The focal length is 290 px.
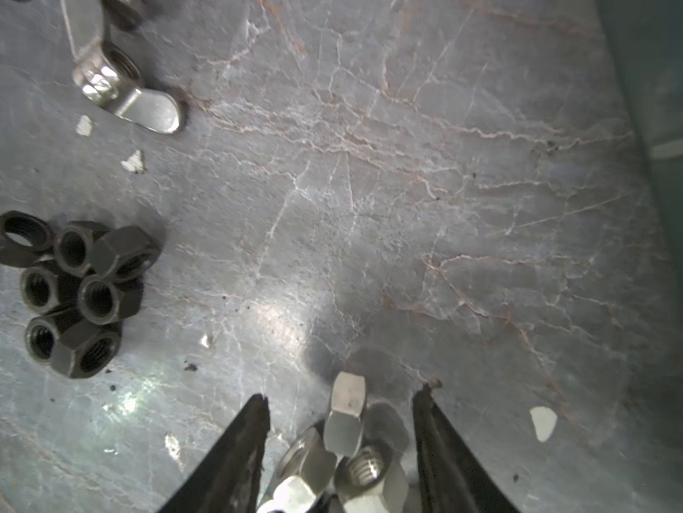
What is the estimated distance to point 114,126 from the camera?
4.93 inches

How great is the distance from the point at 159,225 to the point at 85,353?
0.191ft

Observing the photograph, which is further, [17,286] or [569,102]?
[17,286]

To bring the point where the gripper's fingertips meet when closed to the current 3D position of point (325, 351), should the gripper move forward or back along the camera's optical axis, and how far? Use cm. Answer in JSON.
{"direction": "forward", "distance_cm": 2.3}

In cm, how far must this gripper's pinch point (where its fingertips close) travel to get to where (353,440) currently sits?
1.3

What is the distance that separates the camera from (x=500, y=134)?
3.98 inches

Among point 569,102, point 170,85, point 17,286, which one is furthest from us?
point 17,286

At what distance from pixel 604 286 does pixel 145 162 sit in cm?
18.4

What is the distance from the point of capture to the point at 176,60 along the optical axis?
0.385 feet

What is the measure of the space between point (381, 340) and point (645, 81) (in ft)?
0.365

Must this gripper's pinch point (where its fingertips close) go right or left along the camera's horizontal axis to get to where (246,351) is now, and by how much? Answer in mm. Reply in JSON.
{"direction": "left", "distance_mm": 39}

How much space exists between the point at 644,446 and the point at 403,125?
0.438 feet

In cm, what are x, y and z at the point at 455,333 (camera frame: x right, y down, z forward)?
(4.3, 2.7, 11.0)

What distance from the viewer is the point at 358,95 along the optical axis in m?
0.107

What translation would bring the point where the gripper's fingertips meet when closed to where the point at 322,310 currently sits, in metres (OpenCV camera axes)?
(-0.005, -0.028, 0.021)

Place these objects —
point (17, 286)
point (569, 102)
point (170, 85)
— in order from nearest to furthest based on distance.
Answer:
point (569, 102), point (170, 85), point (17, 286)

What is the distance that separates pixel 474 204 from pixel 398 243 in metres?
0.029

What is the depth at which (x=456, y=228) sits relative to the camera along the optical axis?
10.6cm

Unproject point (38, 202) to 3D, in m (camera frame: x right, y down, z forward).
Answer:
(-0.148, -0.024, 0.136)

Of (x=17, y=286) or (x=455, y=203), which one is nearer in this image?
(x=455, y=203)

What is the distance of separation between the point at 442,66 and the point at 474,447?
5.19 inches

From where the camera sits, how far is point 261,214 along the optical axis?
118 mm

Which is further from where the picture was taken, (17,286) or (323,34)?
(17,286)

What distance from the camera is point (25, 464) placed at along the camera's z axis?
6.01 inches

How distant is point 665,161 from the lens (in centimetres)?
8.8

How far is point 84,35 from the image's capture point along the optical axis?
0.342ft

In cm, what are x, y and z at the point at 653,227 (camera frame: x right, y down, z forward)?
(10.1, -0.9, 9.7)
